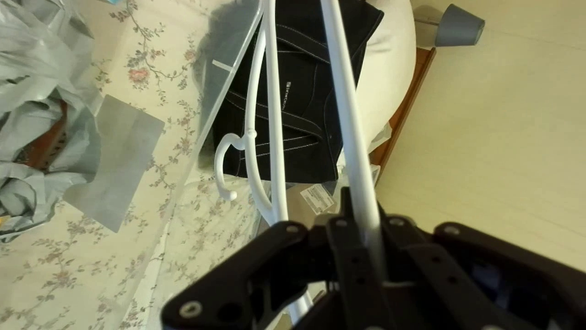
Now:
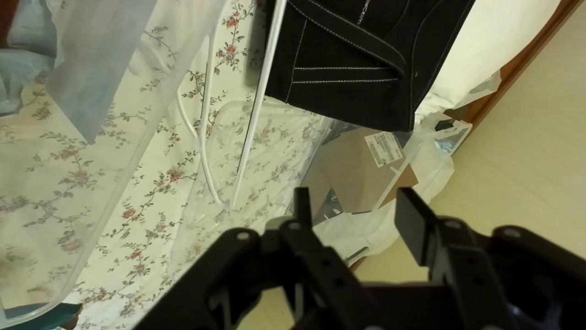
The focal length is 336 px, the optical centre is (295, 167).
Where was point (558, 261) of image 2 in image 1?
on the gripper
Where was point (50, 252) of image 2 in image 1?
out of view
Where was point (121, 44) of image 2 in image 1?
[137, 155]
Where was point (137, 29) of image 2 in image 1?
[151, 143]
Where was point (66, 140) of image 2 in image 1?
[53, 244]
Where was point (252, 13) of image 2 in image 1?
[199, 113]
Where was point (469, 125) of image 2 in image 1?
[378, 167]
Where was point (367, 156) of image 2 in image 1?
[306, 208]
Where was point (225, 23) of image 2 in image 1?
[180, 123]
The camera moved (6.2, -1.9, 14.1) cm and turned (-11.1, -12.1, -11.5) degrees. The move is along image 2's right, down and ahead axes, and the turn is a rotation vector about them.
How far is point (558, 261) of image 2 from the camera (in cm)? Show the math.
Same point in image 1: it moves with the camera, so can't triangulate
Depth by eye: about 10.2 cm
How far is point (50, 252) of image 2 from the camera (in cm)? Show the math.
Same point in image 1: out of view, so can't triangulate
Depth by eye: about 63.2 cm
